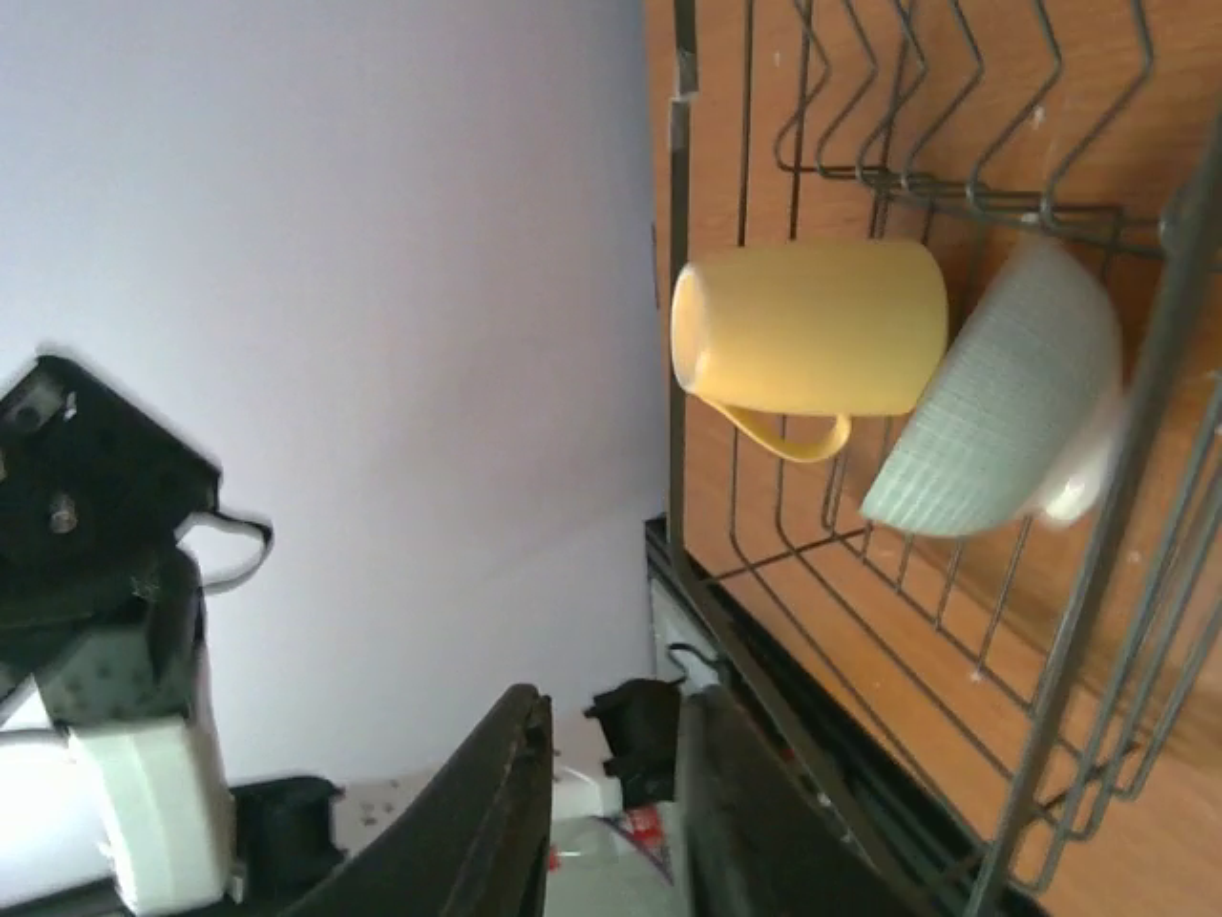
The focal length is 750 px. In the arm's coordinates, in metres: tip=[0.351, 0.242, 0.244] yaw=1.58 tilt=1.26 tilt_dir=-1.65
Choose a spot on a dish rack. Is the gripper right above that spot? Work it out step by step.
Dish rack: pixel (1100, 725)
Where the gripper would land: right of the image
Offset right in the image ≈ -0.081 m
Offset up in the image ≈ -0.136 m
Image right, in the arm's axes = (cos(yaw), sin(yaw)) = (cos(1.58), sin(1.58)) = (-0.009, 1.000)
Image up, in the arm's axes = (-sin(yaw), cos(yaw)) = (-1.000, -0.009)
Move = offset right × image right + offset up × image up = -0.081 × (-0.009, 1.000) + (-0.136) × (-1.000, -0.009) = (0.137, -0.080) m
Target = tip + move = (0.351, 0.242) + (0.137, -0.080) = (0.488, 0.162) m
Distance to move = √(0.137² + (-0.080)²) = 0.159 m
Lined up (within 0.02 m)? 0.159 ≥ 0.02, so no
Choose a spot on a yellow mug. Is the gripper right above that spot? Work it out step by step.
Yellow mug: pixel (829, 329)
Where the gripper would land: right of the image
Offset right in the image ≈ -0.161 m
Offset up in the image ≈ 0.002 m
Image right, in the arm's axes = (cos(yaw), sin(yaw)) = (cos(1.58), sin(1.58)) = (-0.009, 1.000)
Image up, in the arm's axes = (-sin(yaw), cos(yaw)) = (-1.000, -0.009)
Move = offset right × image right + offset up × image up = -0.161 × (-0.009, 1.000) + 0.002 × (-1.000, -0.009) = (-0.001, -0.161) m
Target = tip + move = (0.351, 0.242) + (-0.001, -0.161) = (0.350, 0.081) m
Distance to move = √((-0.001)² + (-0.161)²) = 0.161 m
Lined up (within 0.02 m)? 0.161 ≥ 0.02, so no
